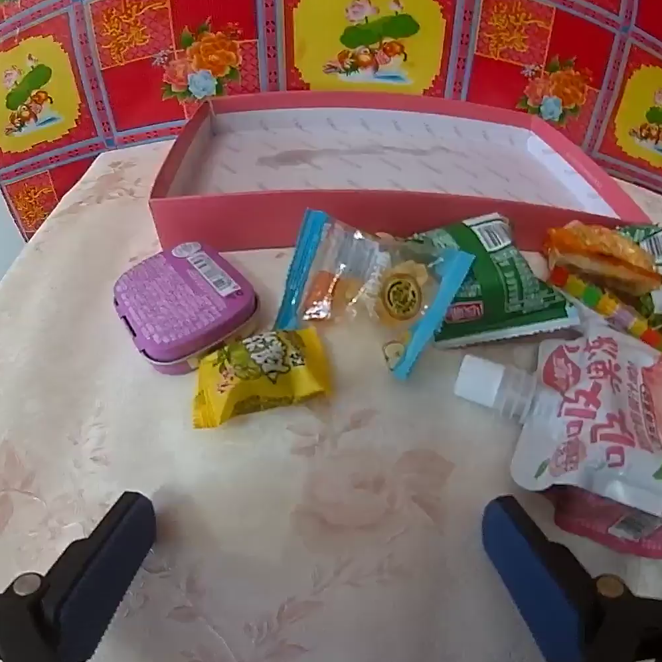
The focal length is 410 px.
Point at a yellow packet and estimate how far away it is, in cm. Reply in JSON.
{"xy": [268, 369], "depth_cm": 12.1}
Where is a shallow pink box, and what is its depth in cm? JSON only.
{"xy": [401, 165], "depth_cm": 23.5}
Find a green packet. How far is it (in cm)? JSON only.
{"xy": [500, 300], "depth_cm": 13.0}
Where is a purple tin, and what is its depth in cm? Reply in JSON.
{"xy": [184, 300], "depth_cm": 13.9}
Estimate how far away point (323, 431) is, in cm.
12.8
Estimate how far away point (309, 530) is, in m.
0.110
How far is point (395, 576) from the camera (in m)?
0.102
